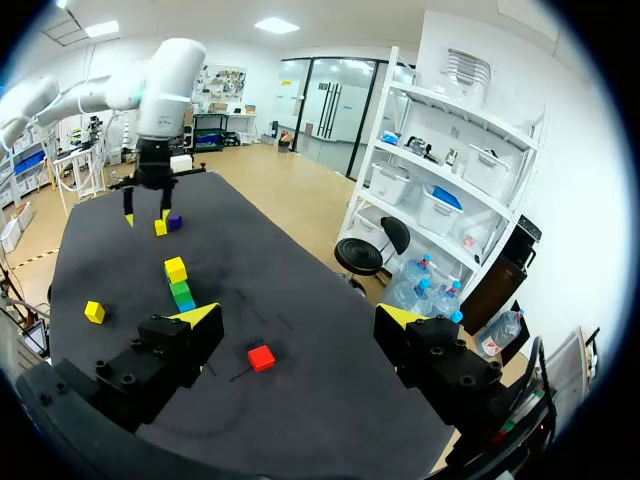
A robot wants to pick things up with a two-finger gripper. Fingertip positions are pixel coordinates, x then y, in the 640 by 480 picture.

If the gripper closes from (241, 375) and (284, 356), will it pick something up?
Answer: Yes

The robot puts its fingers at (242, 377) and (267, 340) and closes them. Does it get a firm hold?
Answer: Yes

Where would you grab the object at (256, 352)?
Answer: [[245, 367], [276, 355]]

